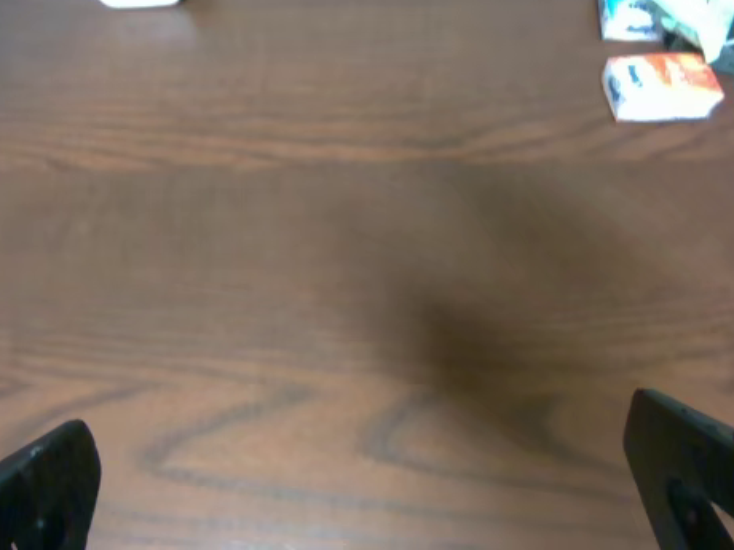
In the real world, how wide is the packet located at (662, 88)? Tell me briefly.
Just about 5.5 centimetres.
